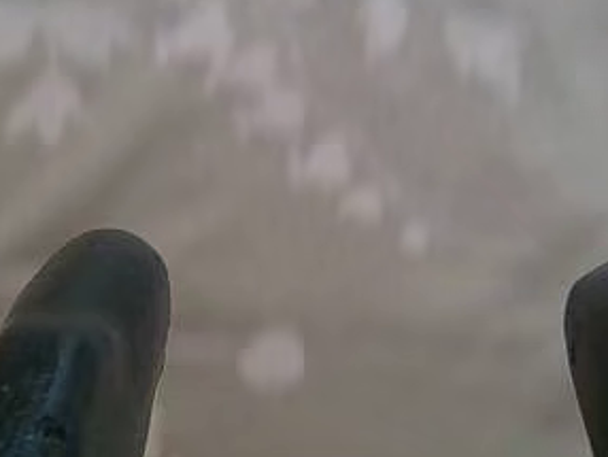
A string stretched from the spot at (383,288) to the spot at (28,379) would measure 0.246m.
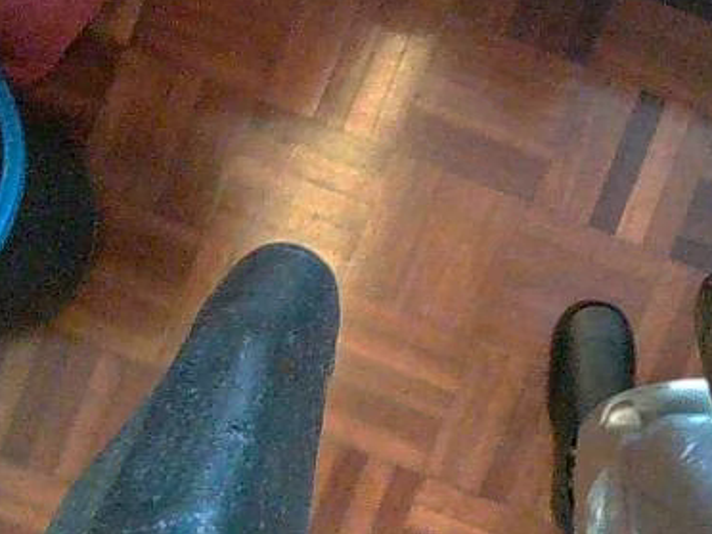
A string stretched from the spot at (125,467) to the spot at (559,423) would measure 0.599m.
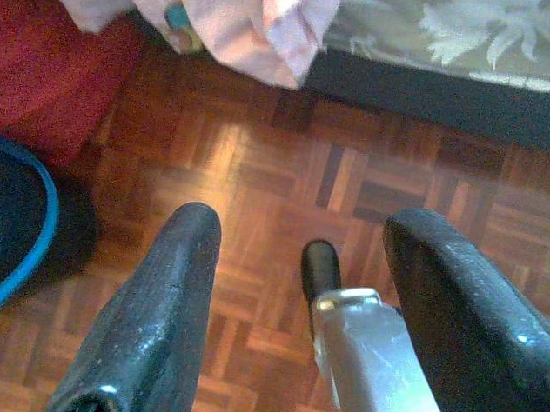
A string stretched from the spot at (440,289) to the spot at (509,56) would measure 0.440m.
